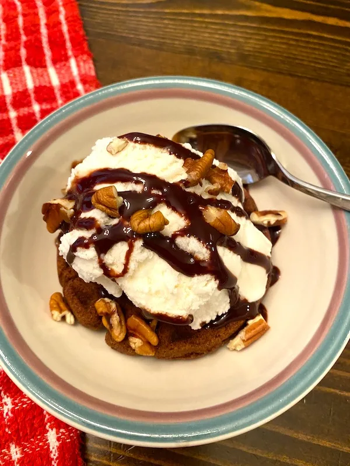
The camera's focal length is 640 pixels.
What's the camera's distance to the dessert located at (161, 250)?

Approx. 31.4 cm.

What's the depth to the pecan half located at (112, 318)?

Approx. 34.1 cm.

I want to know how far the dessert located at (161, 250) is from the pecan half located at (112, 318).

Approx. 5.3 cm.

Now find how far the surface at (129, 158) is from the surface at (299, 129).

Approx. 9.9 cm.

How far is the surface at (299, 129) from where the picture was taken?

Approx. 36.0 cm.

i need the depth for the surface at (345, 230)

Approx. 33.8 cm.

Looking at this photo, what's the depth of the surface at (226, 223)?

Approx. 31.7 cm.

